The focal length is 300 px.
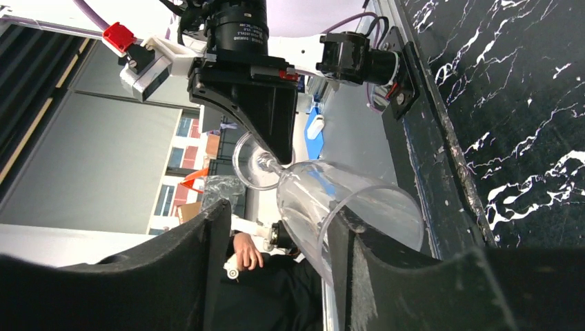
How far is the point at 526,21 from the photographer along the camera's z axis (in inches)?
12.06

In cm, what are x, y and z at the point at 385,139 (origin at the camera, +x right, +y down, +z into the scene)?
(18.0, -5.6, 58.2)

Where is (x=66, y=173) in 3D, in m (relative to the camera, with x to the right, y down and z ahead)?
(-1.993, 0.043, 2.603)

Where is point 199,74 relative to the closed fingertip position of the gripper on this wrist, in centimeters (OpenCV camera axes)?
(-7.6, -10.2, 11.6)

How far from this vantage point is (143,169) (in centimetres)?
278.5

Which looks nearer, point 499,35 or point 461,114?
point 499,35

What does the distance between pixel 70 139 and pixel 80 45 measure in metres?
1.239

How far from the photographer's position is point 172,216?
8.594 ft

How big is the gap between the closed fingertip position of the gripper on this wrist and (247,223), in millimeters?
1012

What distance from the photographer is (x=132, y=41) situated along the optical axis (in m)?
0.242

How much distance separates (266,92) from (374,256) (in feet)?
0.802

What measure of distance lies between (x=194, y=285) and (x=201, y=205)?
2489 mm

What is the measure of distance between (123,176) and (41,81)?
4.052ft

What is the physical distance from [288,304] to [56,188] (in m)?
2.471

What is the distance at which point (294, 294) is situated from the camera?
1114mm

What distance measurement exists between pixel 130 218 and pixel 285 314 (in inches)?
78.28

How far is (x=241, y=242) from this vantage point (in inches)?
39.43

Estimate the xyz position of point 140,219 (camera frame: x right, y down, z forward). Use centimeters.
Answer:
(-130.4, 43.6, 254.0)

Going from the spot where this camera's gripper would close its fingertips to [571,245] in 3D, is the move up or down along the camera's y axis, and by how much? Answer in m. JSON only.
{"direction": "down", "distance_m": 0.046}

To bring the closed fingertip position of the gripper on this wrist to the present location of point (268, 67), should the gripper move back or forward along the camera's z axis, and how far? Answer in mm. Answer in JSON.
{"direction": "forward", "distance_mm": 134}

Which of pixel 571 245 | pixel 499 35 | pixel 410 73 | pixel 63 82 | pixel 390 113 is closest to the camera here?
pixel 571 245

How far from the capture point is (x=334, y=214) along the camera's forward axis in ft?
0.388

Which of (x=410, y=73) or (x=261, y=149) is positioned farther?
(x=410, y=73)

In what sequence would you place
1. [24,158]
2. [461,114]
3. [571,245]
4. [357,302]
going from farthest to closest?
[24,158]
[461,114]
[571,245]
[357,302]

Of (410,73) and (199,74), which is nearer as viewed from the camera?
(199,74)

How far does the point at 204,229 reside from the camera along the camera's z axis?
98 mm

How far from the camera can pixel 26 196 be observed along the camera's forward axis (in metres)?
2.439
